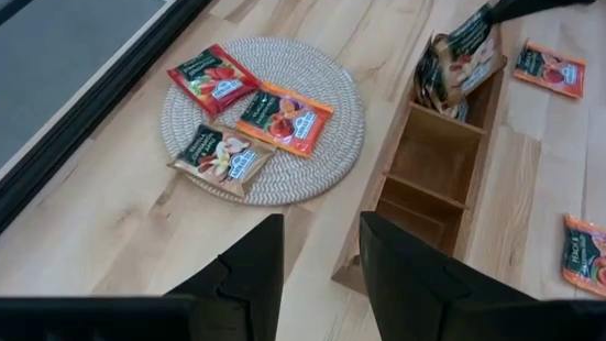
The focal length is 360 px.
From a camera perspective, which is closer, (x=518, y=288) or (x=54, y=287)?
(x=54, y=287)

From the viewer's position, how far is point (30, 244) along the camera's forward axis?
279 mm

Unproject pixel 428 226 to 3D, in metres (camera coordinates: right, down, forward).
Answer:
(0.108, 0.048, 0.309)

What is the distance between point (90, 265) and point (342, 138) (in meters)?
0.242

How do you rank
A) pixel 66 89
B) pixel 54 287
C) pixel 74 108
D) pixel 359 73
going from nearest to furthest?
pixel 54 287 → pixel 74 108 → pixel 359 73 → pixel 66 89

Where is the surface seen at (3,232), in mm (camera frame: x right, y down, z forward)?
(-246, 51, 282)

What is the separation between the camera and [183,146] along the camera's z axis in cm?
32.4

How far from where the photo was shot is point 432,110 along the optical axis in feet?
1.027

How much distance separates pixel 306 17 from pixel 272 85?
0.411 ft

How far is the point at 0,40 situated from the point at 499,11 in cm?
192.7

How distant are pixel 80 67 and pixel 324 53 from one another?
1.426 meters

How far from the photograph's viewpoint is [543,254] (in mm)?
314

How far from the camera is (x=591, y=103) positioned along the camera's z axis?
0.400m

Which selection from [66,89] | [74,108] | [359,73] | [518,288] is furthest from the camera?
[66,89]

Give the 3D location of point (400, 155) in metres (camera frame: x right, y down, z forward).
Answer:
(0.093, -0.014, 0.342)

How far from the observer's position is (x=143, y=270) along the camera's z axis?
10.99 inches

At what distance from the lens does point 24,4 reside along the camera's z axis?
1.575 meters

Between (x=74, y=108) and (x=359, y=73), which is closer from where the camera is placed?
(x=74, y=108)

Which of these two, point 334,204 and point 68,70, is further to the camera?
point 68,70

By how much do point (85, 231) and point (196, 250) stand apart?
9.4cm

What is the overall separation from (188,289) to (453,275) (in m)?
0.049

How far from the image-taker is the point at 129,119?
1.122 ft

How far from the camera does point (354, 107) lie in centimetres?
36.2
